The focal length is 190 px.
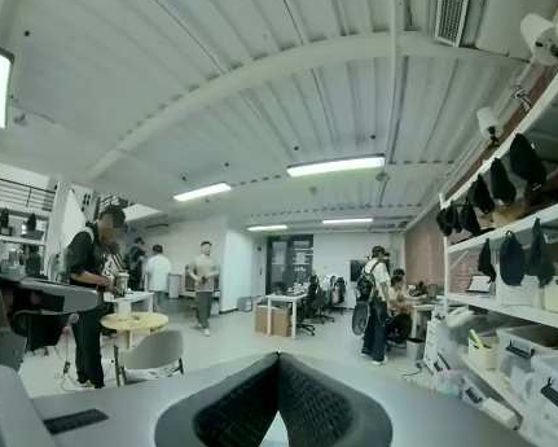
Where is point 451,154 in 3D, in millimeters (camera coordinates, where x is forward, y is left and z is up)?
(2305, -2470, 1103)

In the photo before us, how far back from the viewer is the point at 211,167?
3266mm

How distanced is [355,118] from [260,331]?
374.6cm

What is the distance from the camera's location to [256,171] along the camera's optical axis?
3406mm

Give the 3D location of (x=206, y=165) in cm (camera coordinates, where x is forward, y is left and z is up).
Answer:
(319.2, 119.9, 99.5)

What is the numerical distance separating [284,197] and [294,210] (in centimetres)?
91.4

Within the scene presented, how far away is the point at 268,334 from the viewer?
325.0cm

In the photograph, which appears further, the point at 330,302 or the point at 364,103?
the point at 330,302

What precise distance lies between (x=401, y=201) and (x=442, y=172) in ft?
4.997

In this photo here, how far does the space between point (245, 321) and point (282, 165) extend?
3.461 m

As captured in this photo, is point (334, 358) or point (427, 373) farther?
point (334, 358)

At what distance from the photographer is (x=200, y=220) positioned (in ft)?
18.494

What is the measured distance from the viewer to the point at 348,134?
2.361 m

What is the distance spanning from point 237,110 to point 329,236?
169.56 inches

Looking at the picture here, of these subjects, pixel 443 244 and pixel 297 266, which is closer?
pixel 443 244

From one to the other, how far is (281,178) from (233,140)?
48.04 inches

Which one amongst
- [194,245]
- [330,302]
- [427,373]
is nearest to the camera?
[427,373]

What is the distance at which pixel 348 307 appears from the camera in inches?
213.75

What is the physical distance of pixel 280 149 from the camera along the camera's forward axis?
2.799 meters

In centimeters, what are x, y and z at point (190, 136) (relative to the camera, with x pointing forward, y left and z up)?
(249.3, 117.0, 119.8)

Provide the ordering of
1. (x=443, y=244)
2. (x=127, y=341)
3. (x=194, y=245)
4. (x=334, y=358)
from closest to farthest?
1. (x=127, y=341)
2. (x=334, y=358)
3. (x=443, y=244)
4. (x=194, y=245)

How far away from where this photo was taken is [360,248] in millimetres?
5334

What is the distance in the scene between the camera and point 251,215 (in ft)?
19.477
